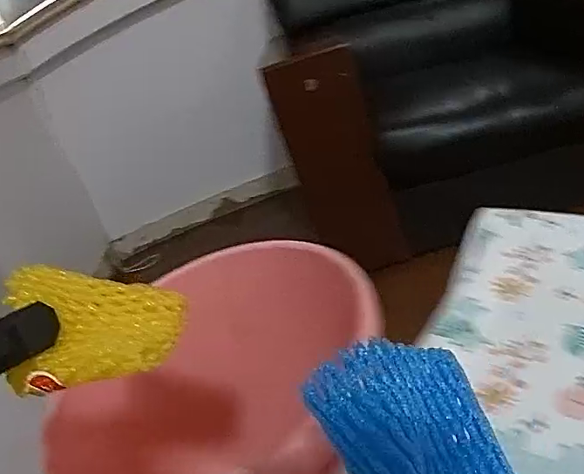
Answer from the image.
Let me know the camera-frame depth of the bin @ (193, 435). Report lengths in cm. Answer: 41 cm
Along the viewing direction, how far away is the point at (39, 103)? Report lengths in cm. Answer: 174 cm
